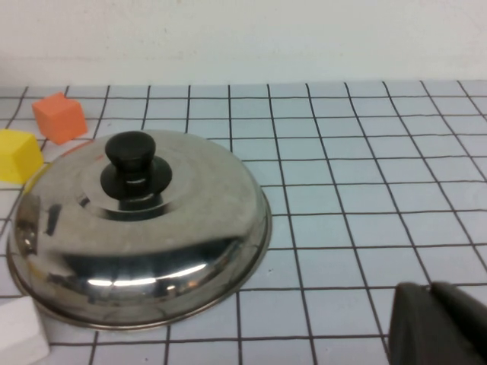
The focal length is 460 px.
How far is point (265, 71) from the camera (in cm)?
57.7
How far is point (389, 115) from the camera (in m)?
0.546
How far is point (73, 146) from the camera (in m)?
0.482
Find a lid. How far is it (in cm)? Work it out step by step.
Location: (191, 220)
Edge pixels: (139, 131), (139, 328)
Size in the image = 328 - 131 = 197 px
Physical size ≈ 14.8 cm
Depth = focal length * physical size / size in the image = 460 * 14.8 / 197 = 34.6 cm
